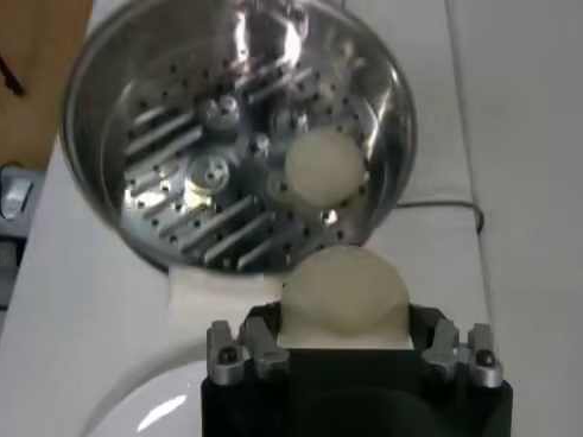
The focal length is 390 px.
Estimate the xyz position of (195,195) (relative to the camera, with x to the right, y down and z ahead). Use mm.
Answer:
(-90, -22, 382)

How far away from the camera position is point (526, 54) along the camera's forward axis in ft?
2.238

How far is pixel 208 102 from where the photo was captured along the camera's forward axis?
0.417 meters

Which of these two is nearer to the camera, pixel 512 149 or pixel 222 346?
pixel 222 346

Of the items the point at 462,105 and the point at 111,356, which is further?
the point at 462,105

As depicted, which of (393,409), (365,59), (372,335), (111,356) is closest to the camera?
(393,409)

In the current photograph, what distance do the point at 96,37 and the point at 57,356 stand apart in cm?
34.2

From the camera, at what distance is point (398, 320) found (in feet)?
0.736

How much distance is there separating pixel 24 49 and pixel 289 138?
1504mm

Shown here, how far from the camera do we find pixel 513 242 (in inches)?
21.55

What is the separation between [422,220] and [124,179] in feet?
1.268

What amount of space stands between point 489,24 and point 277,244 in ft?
2.075

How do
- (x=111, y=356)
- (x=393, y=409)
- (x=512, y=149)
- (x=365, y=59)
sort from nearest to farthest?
(x=393, y=409) < (x=365, y=59) < (x=111, y=356) < (x=512, y=149)

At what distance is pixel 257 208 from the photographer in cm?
38.3

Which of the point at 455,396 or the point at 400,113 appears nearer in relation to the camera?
the point at 455,396

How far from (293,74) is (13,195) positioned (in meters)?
0.987

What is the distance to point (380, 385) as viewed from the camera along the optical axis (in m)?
0.143

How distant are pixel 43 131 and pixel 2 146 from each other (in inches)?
4.90

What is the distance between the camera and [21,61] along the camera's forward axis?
4.773 feet

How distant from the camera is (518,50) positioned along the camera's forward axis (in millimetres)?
683

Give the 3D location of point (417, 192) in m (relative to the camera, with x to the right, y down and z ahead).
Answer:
(0.186, -0.038, 0.568)

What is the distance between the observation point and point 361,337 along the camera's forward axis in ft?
0.726

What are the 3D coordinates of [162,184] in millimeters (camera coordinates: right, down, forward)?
(-121, -32, 383)
